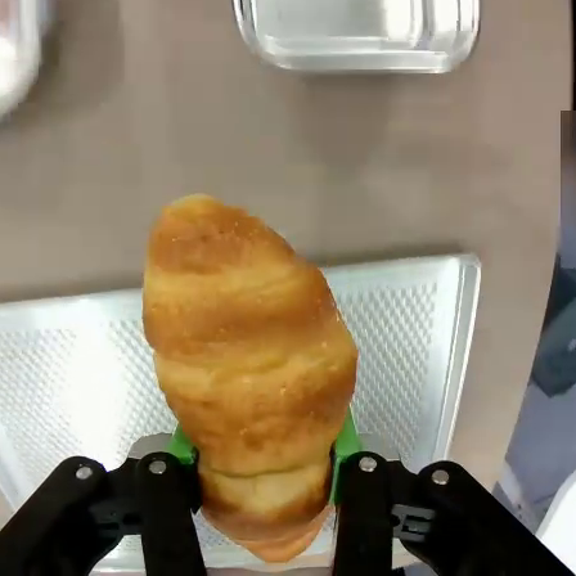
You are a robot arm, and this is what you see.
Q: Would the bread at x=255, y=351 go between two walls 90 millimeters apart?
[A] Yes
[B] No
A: [A]
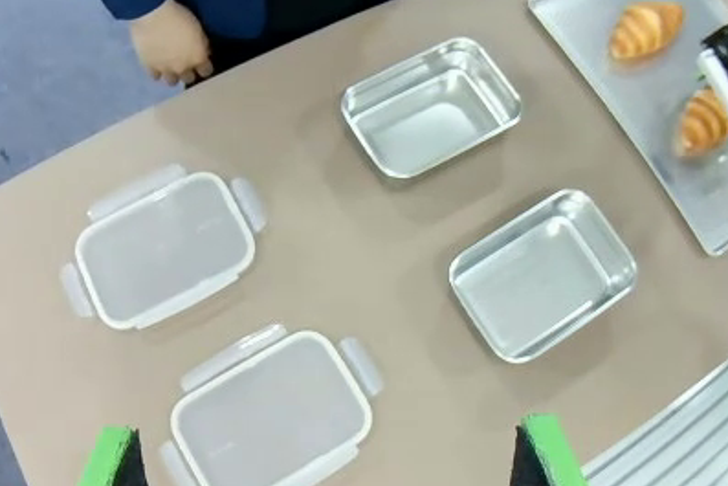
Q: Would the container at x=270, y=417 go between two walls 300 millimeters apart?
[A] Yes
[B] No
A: [A]
